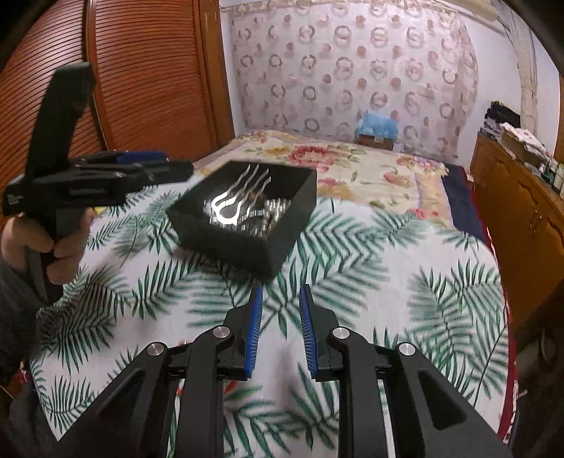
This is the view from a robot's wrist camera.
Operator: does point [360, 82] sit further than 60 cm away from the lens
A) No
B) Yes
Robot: B
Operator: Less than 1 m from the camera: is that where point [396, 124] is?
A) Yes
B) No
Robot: B
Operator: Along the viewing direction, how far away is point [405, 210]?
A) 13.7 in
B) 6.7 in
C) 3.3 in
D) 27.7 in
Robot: D
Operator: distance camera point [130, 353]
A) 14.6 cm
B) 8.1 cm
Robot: A
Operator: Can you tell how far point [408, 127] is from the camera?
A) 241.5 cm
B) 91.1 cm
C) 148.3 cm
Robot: C
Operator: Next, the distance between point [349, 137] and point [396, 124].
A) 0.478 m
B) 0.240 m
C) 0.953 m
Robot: A
